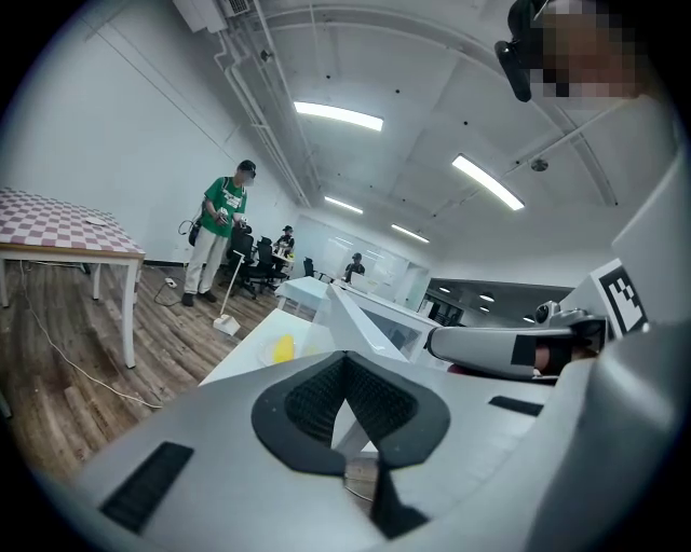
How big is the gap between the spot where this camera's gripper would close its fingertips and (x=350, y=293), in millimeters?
330

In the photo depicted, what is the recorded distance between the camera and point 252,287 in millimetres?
2877

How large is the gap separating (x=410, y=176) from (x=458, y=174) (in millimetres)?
1125

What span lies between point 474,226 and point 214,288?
20.619ft

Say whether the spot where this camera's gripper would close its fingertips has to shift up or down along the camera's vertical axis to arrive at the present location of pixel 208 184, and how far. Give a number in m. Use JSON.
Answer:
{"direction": "up", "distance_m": 1.548}

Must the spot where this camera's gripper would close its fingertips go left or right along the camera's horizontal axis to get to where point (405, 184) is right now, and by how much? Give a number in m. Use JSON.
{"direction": "right", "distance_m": 1.605}

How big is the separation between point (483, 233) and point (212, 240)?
18.543 ft

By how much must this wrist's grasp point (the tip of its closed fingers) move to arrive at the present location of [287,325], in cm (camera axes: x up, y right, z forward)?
(-16.8, -24.5, 54.0)

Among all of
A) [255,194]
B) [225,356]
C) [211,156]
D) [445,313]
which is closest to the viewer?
[225,356]

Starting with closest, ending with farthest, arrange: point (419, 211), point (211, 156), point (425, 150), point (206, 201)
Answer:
point (206, 201) → point (211, 156) → point (425, 150) → point (419, 211)

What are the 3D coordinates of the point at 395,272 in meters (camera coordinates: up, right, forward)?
(0.017, 1.782, 5.472)

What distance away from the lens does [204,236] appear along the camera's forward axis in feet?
5.01

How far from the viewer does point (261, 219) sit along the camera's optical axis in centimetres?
401.6

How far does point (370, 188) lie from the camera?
4.74 meters

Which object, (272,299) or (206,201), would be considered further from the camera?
(272,299)

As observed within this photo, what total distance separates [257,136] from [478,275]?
592.1 cm

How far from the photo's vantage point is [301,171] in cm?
435.7

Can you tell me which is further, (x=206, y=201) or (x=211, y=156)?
(x=211, y=156)

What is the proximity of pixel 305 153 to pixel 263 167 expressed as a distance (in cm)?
120.4

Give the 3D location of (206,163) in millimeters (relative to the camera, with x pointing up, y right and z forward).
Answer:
(1761, -2199, 1854)

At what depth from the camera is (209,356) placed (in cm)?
102.5

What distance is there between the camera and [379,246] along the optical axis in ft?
17.82

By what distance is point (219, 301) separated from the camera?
1.95m

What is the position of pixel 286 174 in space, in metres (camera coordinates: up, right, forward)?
(2.535, -1.467, 3.686)

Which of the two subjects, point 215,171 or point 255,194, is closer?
point 215,171

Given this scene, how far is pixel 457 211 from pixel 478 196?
37.28 inches

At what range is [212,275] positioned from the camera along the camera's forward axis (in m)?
1.81
